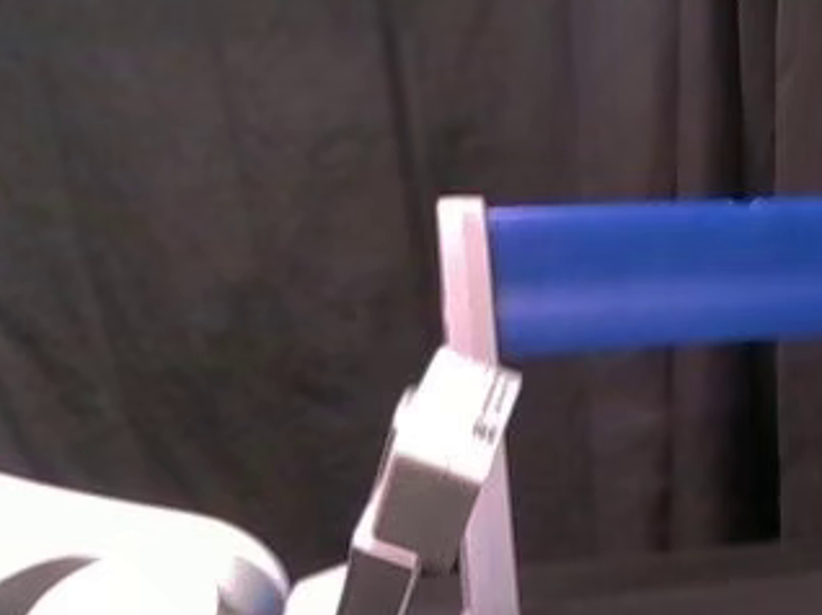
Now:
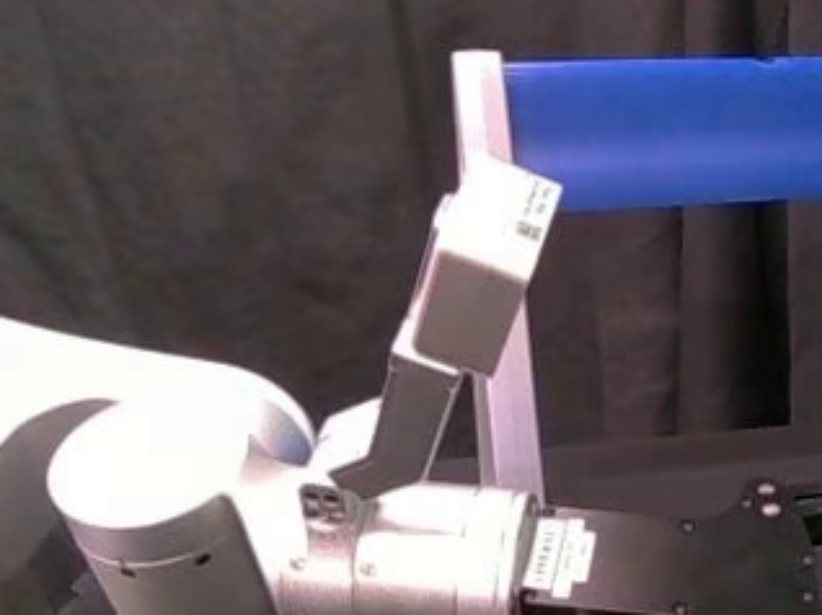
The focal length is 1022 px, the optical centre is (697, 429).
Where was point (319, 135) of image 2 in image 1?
[320, 243]
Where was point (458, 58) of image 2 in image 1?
[443, 203]
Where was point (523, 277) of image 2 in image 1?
[478, 478]
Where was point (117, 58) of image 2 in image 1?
[127, 169]
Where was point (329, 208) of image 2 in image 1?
[329, 313]
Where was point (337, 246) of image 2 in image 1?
[335, 350]
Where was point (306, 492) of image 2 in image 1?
out of view
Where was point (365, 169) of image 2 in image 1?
[365, 275]
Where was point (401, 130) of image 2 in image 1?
[401, 238]
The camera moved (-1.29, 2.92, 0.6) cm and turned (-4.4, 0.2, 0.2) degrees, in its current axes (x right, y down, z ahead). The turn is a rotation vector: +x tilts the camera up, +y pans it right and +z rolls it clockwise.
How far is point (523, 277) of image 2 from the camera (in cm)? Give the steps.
Same point in image 1: (478, 478)
Lens distortion: small
Without the rotation = (478, 478) rotated by (4.4, -0.2, -0.2) degrees = (474, 400)
Disparity in y = 400 − 277 = 123 px
Pixels from centre = 400 − 429 = -29 px
Depth = (focal length × move down − pixels from centre × move ahead) ÷ disparity = (1022 × 2.92 − (-29) × 0.6) ÷ 123 = (2984.24 − (-17.4)) ÷ 123 = 3001.64 ÷ 123 = 24.4 cm
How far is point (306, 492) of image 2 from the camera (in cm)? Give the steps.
Same point in image 1: out of view, so can't triangulate
Depth ≈ 31.1 cm
